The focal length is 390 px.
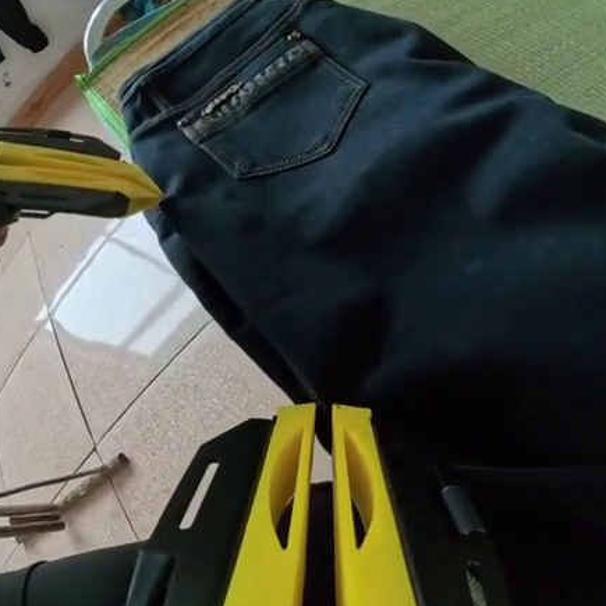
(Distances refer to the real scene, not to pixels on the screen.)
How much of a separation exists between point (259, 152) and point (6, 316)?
2.131 m

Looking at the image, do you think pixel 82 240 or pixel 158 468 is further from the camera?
pixel 82 240

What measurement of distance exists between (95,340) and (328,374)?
1.388m

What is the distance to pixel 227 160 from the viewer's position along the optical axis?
407mm

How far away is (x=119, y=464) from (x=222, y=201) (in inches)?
43.80

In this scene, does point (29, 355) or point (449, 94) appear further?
point (29, 355)

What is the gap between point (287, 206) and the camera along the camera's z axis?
1.163 feet

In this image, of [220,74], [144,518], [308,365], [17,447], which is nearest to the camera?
[308,365]

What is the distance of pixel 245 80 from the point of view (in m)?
0.436

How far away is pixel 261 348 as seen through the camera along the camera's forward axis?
313 millimetres

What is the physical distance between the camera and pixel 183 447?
1.069 meters

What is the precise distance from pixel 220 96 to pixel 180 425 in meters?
0.937

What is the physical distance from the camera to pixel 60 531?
1147 mm

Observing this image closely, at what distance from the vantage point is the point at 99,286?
4.946ft

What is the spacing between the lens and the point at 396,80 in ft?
1.188

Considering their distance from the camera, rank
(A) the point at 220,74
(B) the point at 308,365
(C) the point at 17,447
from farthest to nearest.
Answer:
1. (C) the point at 17,447
2. (A) the point at 220,74
3. (B) the point at 308,365

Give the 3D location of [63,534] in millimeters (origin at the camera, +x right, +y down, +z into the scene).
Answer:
(-945, 807, 1141)

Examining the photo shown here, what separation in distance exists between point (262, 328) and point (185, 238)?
0.134 meters

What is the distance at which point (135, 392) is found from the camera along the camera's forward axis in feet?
4.005

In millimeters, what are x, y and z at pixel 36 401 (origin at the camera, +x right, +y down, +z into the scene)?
(-1173, 354, 1450)

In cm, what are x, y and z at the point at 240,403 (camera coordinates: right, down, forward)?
(-17.7, 27.2, 105.1)

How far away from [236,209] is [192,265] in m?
0.067

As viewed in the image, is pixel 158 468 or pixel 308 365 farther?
pixel 158 468
